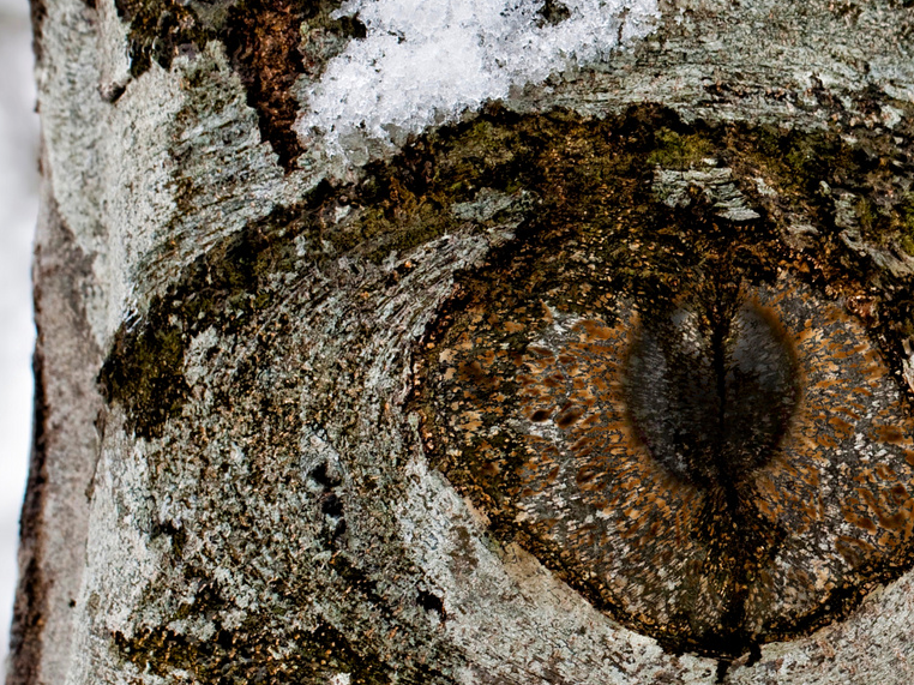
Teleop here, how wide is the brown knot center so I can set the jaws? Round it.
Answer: About 3 cm.
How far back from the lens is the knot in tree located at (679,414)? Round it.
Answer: About 39 cm.
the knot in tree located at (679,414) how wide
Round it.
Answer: About 10 cm.
